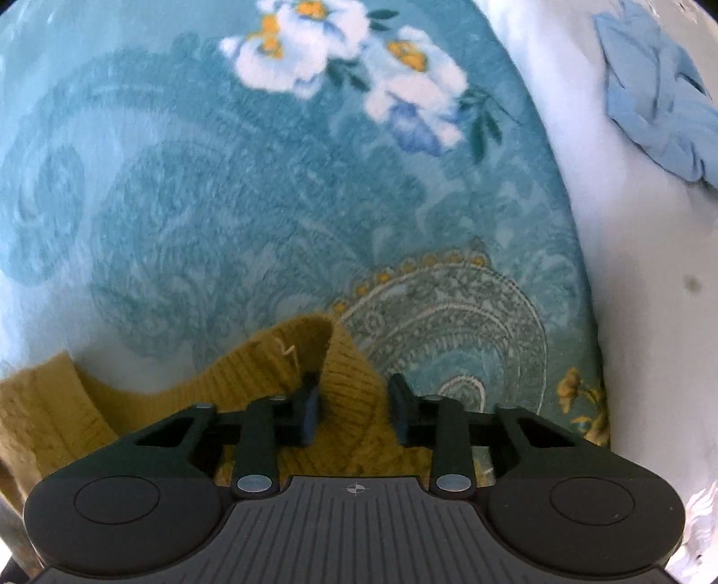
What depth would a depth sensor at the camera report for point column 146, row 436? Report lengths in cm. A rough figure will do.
7
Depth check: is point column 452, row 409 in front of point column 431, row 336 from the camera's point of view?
Yes.
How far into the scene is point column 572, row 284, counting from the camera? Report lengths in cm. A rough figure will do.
21
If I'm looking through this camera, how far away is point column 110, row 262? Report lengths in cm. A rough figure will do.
15
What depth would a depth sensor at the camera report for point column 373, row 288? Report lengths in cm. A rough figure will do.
18
